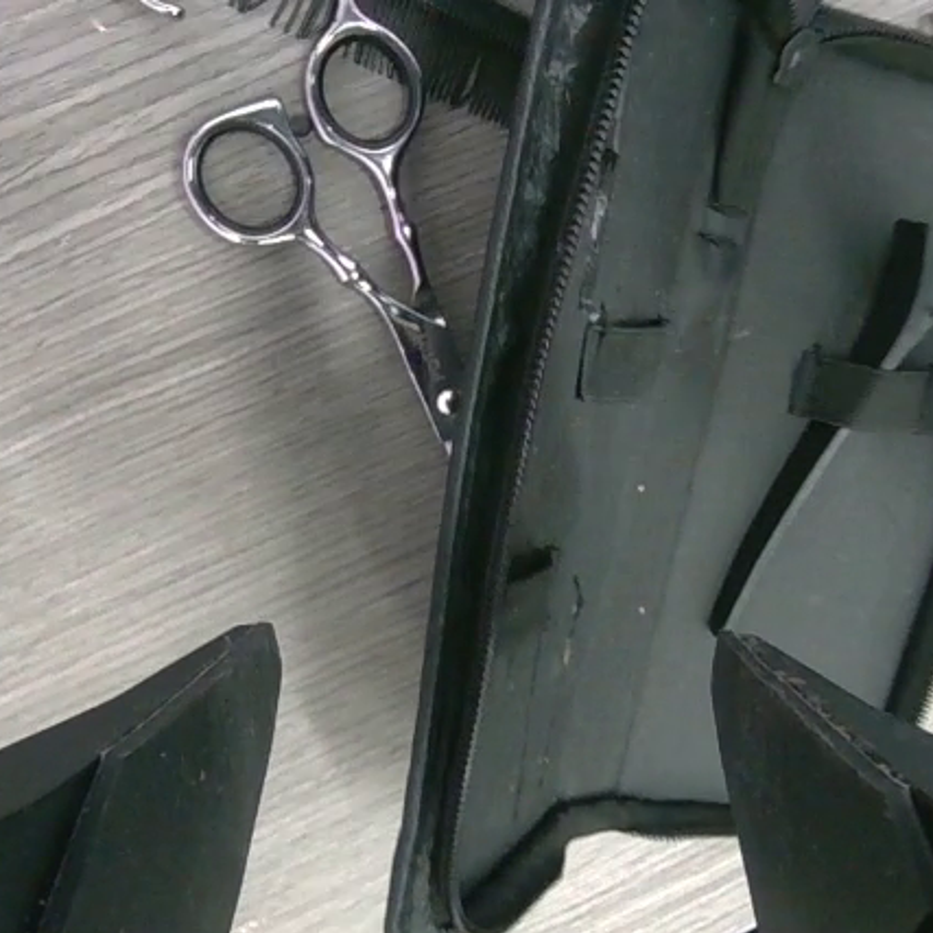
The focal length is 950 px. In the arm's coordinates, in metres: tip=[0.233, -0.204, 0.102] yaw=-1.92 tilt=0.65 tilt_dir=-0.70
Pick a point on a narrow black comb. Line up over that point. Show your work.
Narrow black comb: pixel (473, 81)
Spot straight below the gripper: (474, 620)
Offset right in the image ≈ 0.018 m
Offset up in the image ≈ 0.097 m
Image right, in the arm's axes = (cos(yaw), sin(yaw)) = (cos(-1.92), sin(-1.92)) = (-0.342, -0.940)
Image up, in the arm's axes = (-sin(yaw), cos(yaw)) = (0.940, -0.342)
Move = offset right × image right + offset up × image up = 0.018 × (-0.342, -0.940) + 0.097 × (0.940, -0.342) = (0.085, -0.050) m
Target = tip + move = (0.233, -0.204) + (0.085, -0.050) = (0.318, -0.254) m
Length of the move = √(0.085² + (-0.050)²) = 0.099 m
Lined up already (within 0.02 m)? 0.099 ≥ 0.02, so no
